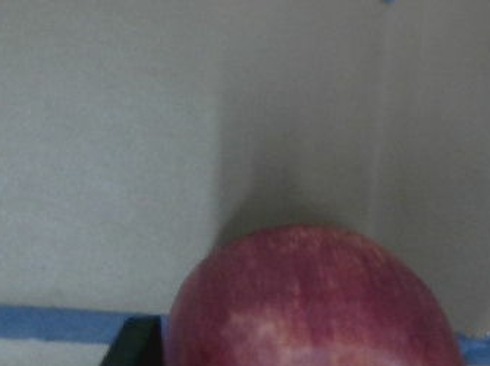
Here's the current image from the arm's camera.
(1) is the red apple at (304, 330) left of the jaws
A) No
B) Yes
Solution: B
